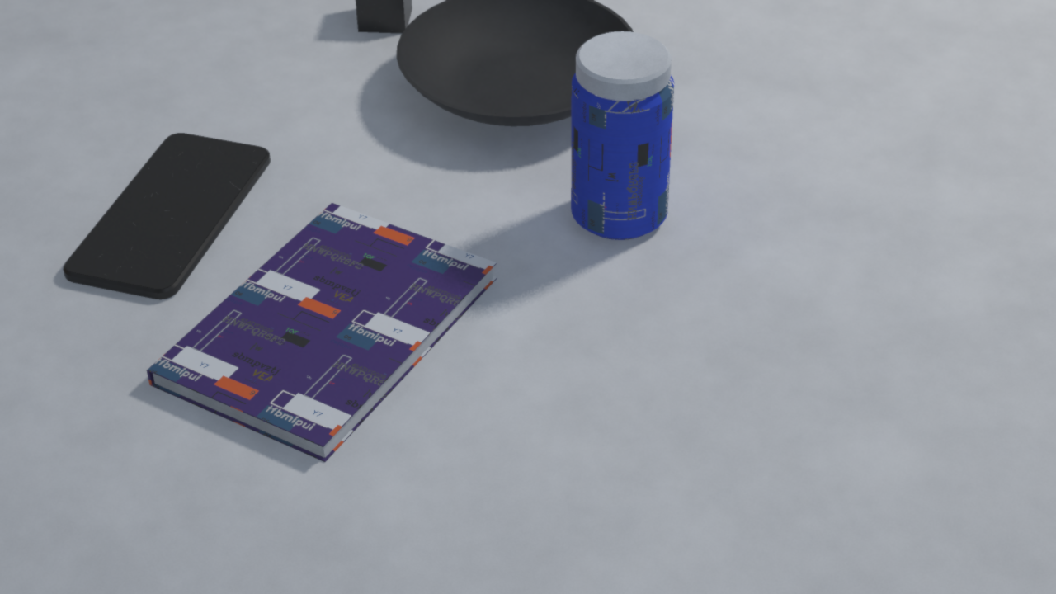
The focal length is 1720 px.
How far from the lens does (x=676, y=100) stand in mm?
1199

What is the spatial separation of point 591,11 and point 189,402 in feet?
1.456

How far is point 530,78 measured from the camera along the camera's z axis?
1215 millimetres

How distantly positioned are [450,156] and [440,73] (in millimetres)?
89

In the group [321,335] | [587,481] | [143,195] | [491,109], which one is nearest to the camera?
[587,481]

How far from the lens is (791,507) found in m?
0.906

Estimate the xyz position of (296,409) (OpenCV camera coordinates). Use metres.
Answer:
(-0.128, 0.062, 0.949)

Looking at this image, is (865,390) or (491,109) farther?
(491,109)

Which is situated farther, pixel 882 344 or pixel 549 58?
pixel 549 58

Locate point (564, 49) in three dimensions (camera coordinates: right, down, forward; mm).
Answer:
(26, -179, 1239)

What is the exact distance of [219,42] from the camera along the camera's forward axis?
1.265m

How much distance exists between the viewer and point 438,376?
3.237 feet

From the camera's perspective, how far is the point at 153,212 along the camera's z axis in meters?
1.095

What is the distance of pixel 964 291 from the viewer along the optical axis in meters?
1.038

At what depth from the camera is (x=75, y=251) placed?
3.497 ft

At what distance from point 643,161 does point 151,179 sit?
32.8 centimetres

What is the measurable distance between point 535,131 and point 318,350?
0.874 ft
